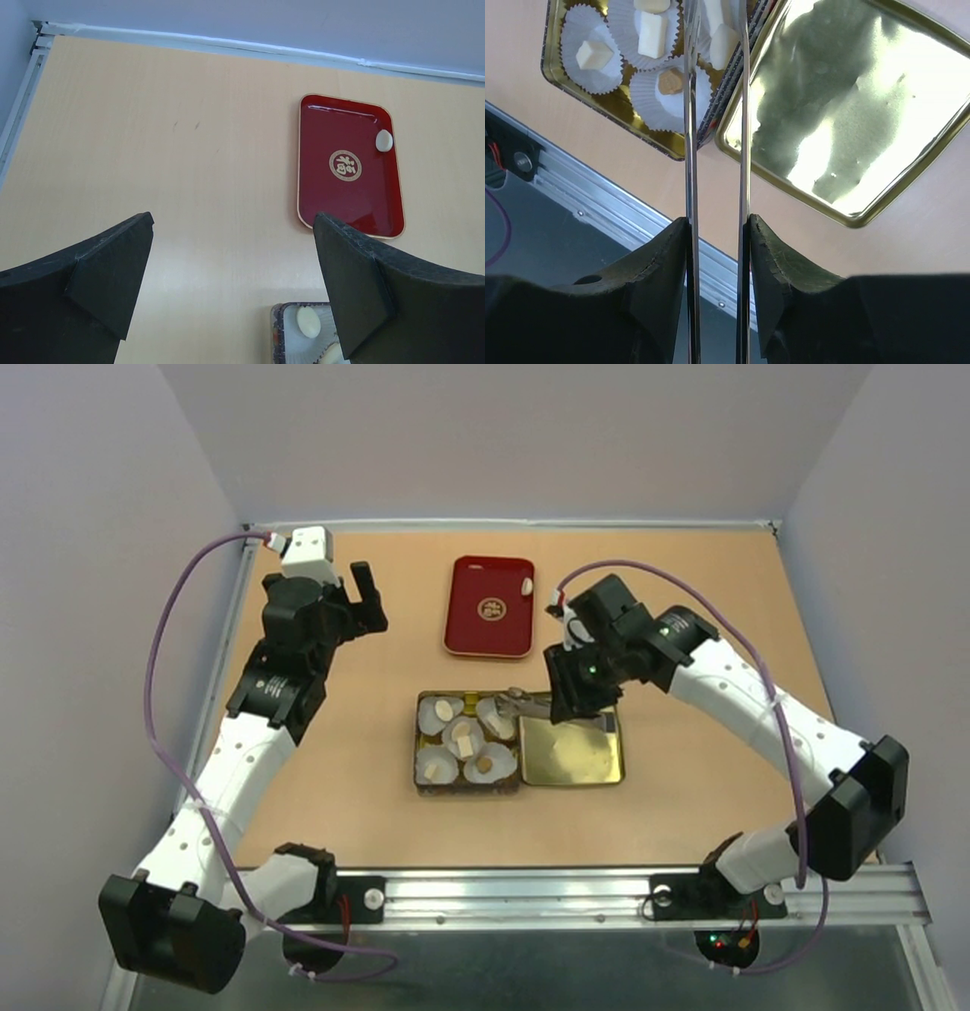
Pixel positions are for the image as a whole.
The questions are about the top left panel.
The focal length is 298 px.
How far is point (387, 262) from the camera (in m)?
0.081
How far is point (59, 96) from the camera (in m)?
0.447
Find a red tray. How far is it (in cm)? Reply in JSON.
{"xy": [334, 205], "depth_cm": 45.1}
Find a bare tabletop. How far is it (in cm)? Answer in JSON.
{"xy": [189, 152], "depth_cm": 44.6}
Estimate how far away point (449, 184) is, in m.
0.498
